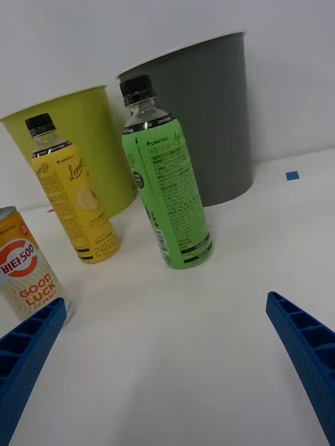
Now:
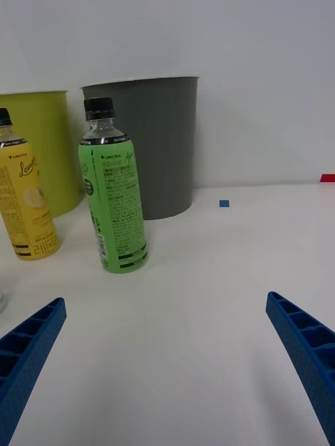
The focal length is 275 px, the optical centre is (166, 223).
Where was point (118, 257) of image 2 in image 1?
[181, 252]
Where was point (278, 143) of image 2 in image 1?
out of view
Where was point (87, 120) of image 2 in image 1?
[126, 105]
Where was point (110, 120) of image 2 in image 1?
[151, 100]
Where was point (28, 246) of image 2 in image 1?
[89, 249]
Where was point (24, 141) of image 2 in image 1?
[69, 143]
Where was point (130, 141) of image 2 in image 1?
[176, 120]
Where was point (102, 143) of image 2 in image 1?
[146, 128]
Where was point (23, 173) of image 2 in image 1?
[73, 176]
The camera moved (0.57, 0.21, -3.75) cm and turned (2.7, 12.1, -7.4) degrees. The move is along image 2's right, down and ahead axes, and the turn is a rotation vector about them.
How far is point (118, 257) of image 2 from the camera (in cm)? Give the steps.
Same point in image 1: (181, 252)
Lens distortion: small
Corrected for the turn = (181, 252) rotated by (-2.7, -12.1, 7.4) degrees = (118, 264)
Parallax in y = 264 - 257 = 7 px, too small to triangulate
Depth by eye: about 34.1 cm
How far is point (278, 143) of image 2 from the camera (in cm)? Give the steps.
Same point in image 1: out of view, so can't triangulate
Depth by eye: about 59.6 cm
